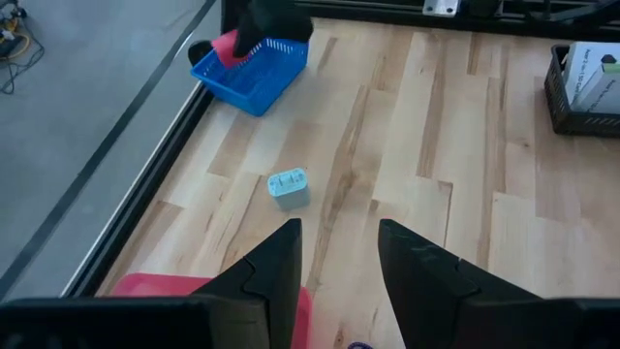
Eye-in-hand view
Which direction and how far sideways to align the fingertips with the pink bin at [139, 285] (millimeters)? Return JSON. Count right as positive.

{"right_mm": -176}

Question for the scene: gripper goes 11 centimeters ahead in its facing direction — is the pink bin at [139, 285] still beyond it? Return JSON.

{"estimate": true}

